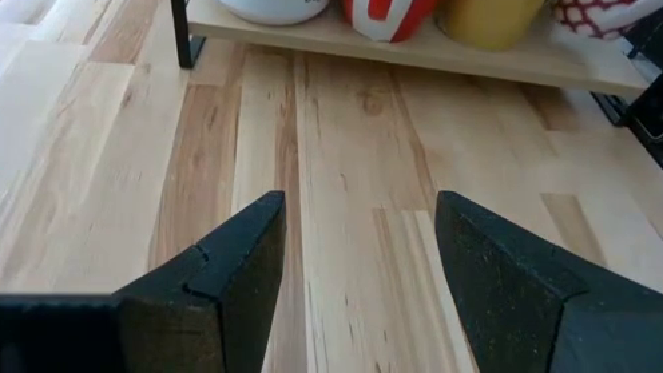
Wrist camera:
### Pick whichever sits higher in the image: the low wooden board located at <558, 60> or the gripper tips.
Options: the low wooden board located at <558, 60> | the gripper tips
the low wooden board located at <558, 60>

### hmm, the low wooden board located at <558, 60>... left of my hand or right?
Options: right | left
right

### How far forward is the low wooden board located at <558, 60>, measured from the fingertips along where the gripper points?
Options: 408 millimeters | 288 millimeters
288 millimeters

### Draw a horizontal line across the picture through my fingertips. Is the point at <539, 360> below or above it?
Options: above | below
below

